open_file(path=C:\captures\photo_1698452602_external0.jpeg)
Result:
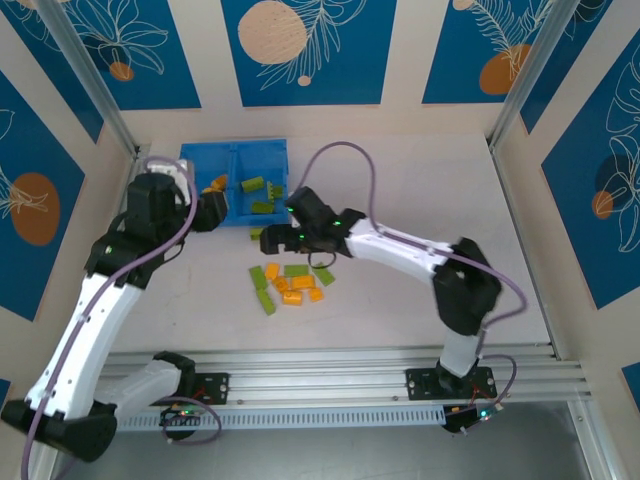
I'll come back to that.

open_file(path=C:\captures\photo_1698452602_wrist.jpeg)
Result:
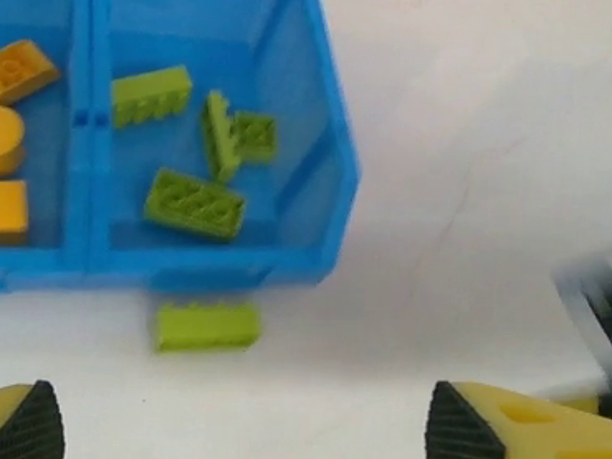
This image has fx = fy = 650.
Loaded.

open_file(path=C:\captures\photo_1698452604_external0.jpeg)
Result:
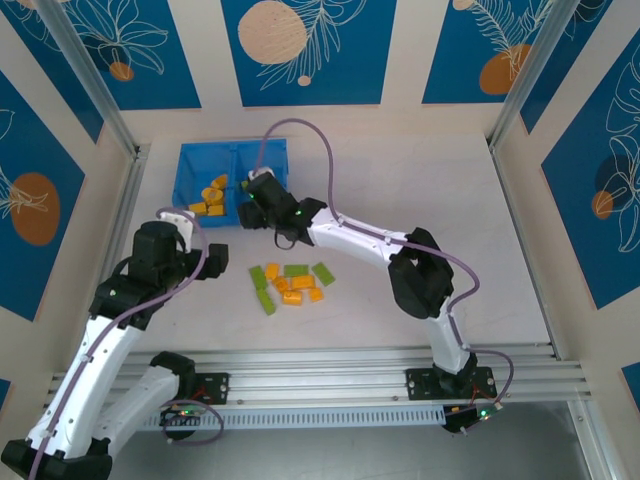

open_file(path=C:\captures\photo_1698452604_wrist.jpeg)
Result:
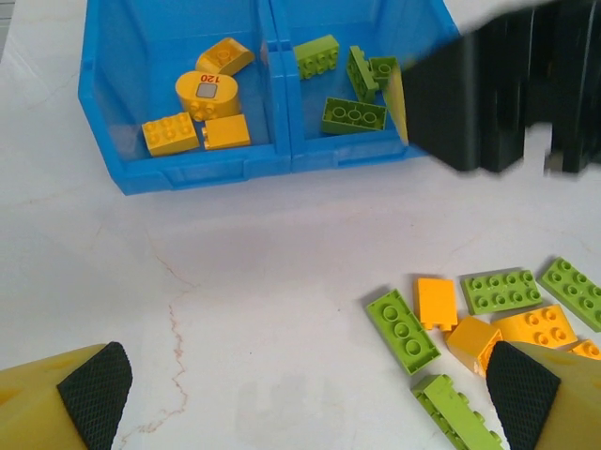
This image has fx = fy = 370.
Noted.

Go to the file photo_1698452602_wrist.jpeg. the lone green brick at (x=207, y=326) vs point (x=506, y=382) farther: Point (x=506, y=382).
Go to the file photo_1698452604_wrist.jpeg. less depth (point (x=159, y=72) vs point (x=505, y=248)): Point (x=505, y=248).
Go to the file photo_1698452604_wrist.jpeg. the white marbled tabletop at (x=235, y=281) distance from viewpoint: 0.328 metres.
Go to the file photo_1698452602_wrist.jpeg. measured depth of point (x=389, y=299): 0.482 metres.
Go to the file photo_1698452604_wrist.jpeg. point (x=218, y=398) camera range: 0.289 metres.
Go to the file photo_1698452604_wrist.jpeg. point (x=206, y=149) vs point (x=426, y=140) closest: Point (x=426, y=140).
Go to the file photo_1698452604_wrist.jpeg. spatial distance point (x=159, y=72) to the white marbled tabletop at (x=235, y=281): 0.263 metres.
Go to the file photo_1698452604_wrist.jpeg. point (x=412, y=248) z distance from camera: 0.346 metres.
